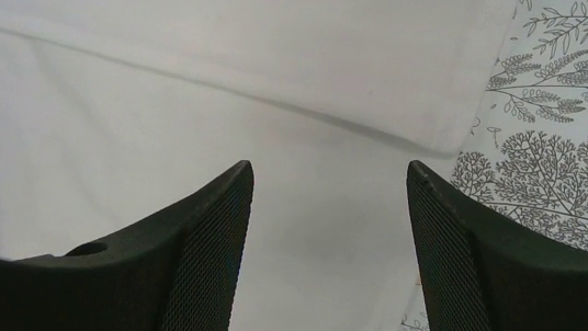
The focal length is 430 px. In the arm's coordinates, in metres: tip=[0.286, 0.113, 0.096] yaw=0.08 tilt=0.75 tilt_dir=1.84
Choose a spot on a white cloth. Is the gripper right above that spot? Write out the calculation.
White cloth: pixel (126, 9)
Spot straight below the gripper: (357, 129)
Gap right in the picture ≈ -0.130 m
Gap up in the picture ≈ 0.066 m
Picture right, in the arm's axes = (cos(yaw), sin(yaw)) = (cos(0.08), sin(0.08)) = (0.997, 0.080)
Picture up, in the arm's axes = (-sin(yaw), cos(yaw)) = (-0.080, 0.997)
Move = gap right × picture right + gap up × picture up = -0.130 × (0.997, 0.080) + 0.066 × (-0.080, 0.997) = (-0.135, 0.055) m
Goal = tip + move = (0.286, 0.113) + (-0.135, 0.055) = (0.151, 0.168) m
Length of the move = √((-0.135)² + 0.055²) = 0.146 m
Lined up (within 0.02 m)? 0.146 ≥ 0.02, so no
